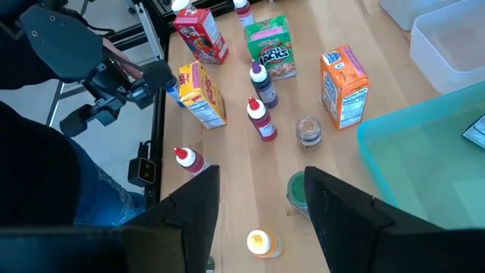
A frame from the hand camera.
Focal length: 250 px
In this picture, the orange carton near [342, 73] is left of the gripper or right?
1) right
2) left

1

